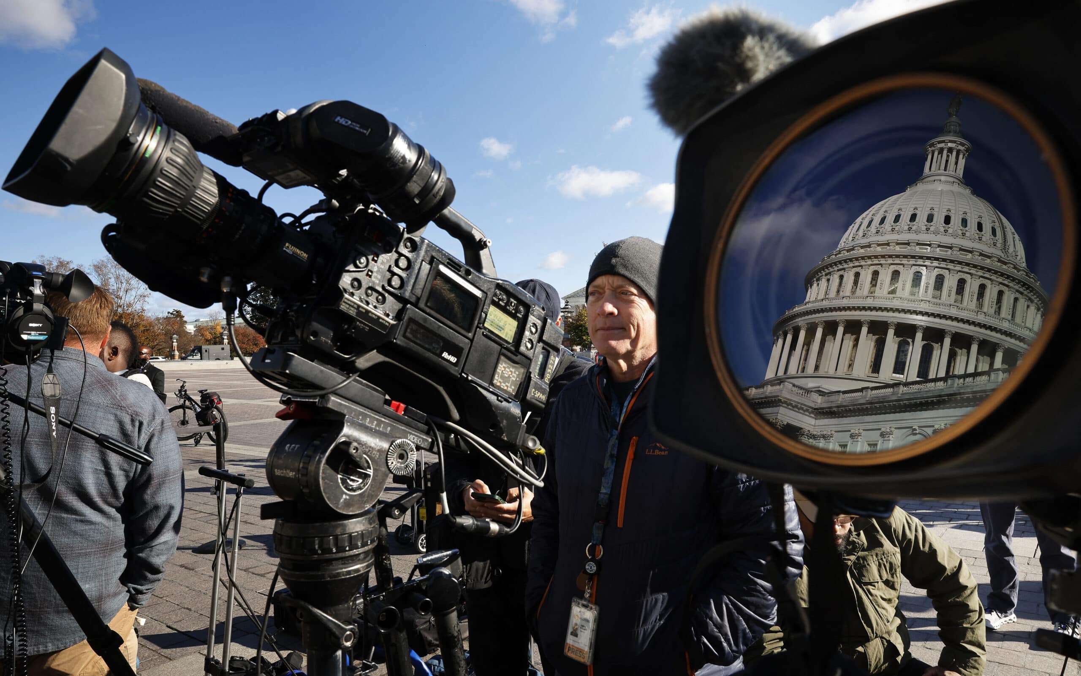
Q: Find the distance between the blue lanyard and the camera.
a. 0.70 m b. 0.32 m c. 1.54 m d. 3.37 m
A: c
Q: Find the true width of the blue lanyard.
a. 0.03 m b. 0.09 m c. 0.02 m d. 0.06 m
A: c
